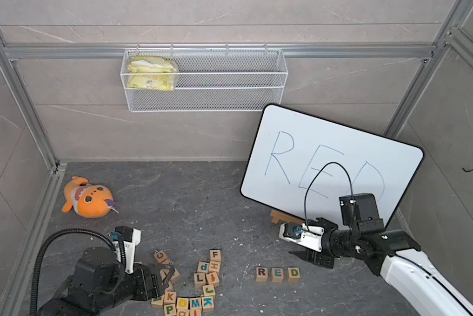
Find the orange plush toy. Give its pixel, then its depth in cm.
(86, 199), 101.4 cm
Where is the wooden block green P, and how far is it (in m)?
(170, 310), 0.862 m
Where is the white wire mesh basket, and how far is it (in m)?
(149, 87), 0.881 m
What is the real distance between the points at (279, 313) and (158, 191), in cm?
54.0
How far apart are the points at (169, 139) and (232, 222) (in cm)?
37.6
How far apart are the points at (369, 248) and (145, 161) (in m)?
0.835
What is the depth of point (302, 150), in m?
0.933
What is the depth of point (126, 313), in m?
0.887
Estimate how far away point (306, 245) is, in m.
0.721
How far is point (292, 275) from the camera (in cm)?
92.1
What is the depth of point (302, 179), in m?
0.974
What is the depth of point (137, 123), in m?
1.151
